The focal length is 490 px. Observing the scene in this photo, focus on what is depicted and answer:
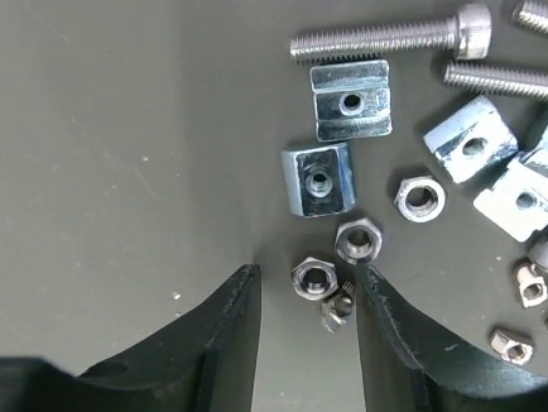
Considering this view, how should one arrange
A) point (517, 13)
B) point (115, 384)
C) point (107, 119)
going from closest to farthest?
point (115, 384) → point (517, 13) → point (107, 119)

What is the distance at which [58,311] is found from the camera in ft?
0.54

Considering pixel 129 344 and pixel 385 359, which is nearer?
pixel 385 359

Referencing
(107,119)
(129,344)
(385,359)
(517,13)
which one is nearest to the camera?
(385,359)

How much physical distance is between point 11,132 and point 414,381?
0.427 feet

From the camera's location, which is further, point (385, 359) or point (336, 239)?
point (336, 239)

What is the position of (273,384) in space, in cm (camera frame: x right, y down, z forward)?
(0.0, 6.1, 16.9)

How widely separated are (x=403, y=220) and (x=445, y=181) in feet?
0.05

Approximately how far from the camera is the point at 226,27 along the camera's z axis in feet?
0.42

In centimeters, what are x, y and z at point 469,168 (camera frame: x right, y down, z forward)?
(5.2, -1.0, 12.9)

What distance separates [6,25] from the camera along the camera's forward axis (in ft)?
0.44

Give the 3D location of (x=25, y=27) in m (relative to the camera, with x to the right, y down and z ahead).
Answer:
(-0.065, -0.047, 0.133)

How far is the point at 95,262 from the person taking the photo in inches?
6.20

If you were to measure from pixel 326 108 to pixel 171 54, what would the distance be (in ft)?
0.14

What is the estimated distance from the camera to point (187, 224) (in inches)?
5.89

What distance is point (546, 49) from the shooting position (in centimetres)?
12.1

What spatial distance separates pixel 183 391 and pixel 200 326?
3.1 centimetres

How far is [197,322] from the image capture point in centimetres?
9.8

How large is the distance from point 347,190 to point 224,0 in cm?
5.9

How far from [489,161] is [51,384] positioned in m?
0.12

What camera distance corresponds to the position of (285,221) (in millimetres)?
146

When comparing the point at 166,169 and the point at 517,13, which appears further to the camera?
the point at 166,169

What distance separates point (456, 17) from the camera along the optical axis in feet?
0.38
